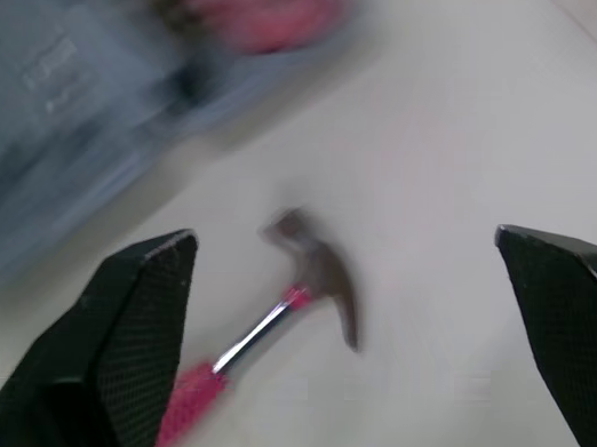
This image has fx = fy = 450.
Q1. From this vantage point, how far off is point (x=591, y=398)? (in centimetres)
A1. 7.0

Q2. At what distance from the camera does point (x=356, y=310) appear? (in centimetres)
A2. 21.6

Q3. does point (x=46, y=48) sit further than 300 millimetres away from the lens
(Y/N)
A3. N

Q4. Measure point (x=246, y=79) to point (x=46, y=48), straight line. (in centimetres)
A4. 9.2

